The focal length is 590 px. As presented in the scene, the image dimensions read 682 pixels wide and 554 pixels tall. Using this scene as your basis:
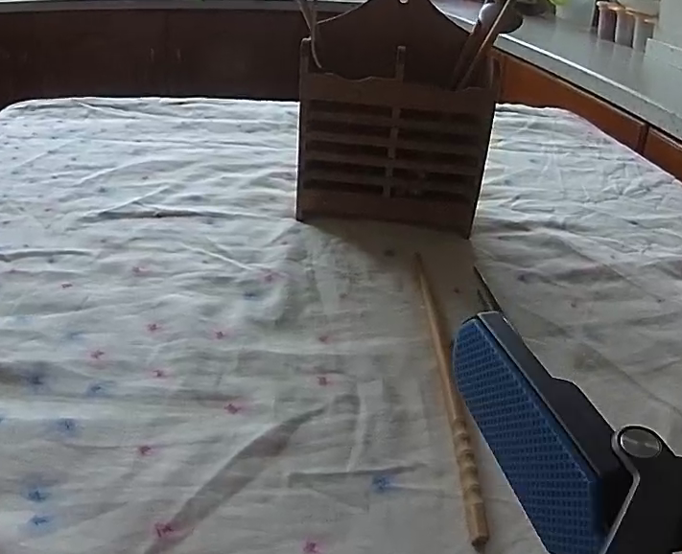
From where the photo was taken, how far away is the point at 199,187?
1.612ft

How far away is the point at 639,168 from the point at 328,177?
0.413 meters

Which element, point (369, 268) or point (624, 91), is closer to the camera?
point (369, 268)

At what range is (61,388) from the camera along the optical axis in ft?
0.887

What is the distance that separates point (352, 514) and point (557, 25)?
58.12 inches

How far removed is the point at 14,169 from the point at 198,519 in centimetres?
40.6

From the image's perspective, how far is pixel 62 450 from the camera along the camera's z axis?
0.778ft

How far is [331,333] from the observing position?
34.4 centimetres

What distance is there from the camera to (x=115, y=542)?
20.5cm

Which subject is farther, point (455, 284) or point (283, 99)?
point (283, 99)

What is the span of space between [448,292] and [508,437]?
29.6cm

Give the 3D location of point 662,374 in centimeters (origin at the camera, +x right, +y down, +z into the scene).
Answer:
(20.1, 6.9, 32.7)

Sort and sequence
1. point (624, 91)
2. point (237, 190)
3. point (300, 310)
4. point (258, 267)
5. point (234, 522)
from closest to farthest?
point (234, 522), point (300, 310), point (258, 267), point (237, 190), point (624, 91)

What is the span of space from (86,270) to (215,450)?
0.172 meters

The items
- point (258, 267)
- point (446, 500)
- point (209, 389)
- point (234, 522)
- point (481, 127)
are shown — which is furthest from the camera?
point (481, 127)

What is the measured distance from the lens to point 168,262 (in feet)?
1.267

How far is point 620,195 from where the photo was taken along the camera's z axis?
0.562 meters

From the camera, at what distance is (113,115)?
0.631 meters

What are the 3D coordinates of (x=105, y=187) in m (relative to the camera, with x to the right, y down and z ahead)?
(-0.199, -0.073, 0.472)

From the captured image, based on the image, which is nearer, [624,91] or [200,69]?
[624,91]

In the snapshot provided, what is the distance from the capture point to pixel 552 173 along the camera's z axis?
0.600 m

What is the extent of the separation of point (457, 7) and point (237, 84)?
67.6cm

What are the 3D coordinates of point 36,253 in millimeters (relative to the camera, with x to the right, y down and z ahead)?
(-206, -10, 368)
